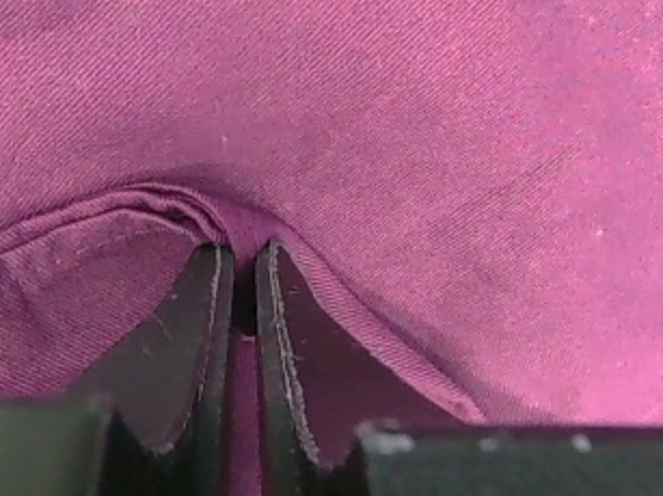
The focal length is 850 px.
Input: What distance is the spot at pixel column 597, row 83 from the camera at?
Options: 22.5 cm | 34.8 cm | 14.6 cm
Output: 14.6 cm
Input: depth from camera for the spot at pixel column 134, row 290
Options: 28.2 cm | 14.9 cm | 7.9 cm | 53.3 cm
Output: 14.9 cm
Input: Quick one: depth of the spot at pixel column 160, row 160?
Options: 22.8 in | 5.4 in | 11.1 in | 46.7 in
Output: 5.4 in
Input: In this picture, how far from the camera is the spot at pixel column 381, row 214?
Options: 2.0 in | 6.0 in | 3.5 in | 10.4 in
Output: 6.0 in
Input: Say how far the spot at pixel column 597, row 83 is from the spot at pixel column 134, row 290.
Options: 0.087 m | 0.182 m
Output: 0.087 m
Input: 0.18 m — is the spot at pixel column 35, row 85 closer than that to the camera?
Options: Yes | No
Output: Yes
